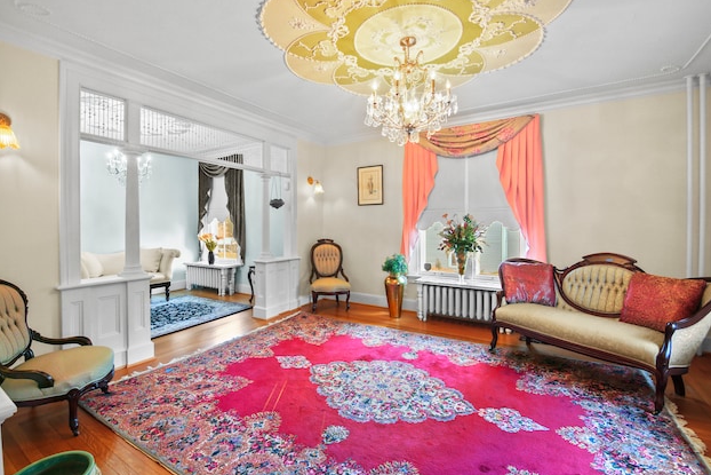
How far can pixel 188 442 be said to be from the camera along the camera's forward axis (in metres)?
2.14

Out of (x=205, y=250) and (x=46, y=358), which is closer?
(x=46, y=358)

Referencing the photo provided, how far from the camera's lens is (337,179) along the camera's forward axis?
6.11m

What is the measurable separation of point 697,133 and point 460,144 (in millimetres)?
2481

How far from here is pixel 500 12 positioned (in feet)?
8.14

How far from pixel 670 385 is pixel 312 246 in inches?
186

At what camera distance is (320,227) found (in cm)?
626

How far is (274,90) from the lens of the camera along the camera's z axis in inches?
157

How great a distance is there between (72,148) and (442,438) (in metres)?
3.85

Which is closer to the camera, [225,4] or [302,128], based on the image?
[225,4]

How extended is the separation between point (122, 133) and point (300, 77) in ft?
6.21

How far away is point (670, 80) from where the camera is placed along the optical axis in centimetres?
368

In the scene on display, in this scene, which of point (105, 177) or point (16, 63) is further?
point (105, 177)

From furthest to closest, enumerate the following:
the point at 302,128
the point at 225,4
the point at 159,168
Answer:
the point at 159,168
the point at 302,128
the point at 225,4

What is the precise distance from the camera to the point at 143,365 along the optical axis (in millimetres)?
3316

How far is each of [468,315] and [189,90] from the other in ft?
14.8

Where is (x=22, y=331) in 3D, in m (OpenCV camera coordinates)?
(-2.50, 0.70, 2.47)

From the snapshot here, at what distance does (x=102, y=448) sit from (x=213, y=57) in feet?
10.6

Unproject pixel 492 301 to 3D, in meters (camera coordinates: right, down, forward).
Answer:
(1.82, 0.86, 4.49)

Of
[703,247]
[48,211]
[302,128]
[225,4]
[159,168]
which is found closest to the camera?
[225,4]

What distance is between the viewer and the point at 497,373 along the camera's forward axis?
3.14m

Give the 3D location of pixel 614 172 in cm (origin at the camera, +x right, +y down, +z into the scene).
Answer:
(308, -77, 402)

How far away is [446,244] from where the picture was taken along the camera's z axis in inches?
190
